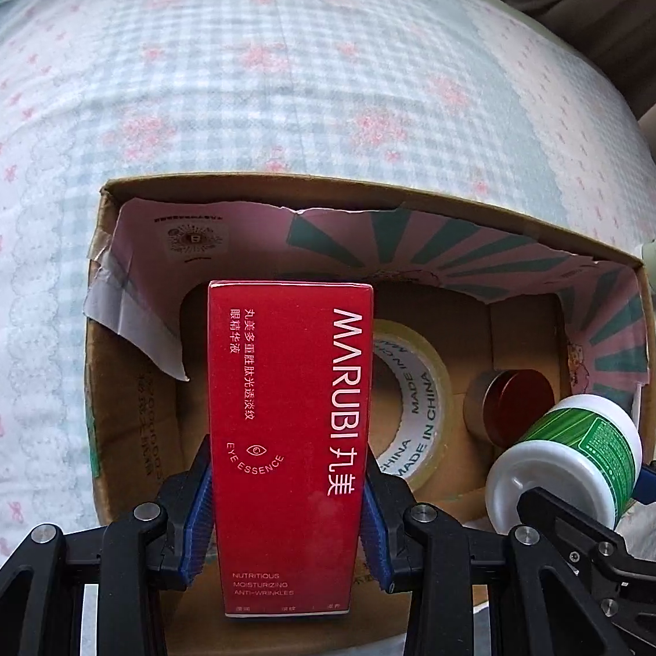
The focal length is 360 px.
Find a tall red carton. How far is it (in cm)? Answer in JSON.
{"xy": [291, 349], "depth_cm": 8.2}
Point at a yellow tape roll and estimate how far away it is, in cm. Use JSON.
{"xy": [417, 449], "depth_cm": 17.7}
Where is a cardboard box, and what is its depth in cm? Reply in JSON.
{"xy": [148, 422], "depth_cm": 13.2}
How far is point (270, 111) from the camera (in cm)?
20.5
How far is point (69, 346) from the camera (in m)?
0.180
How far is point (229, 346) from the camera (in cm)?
8.2
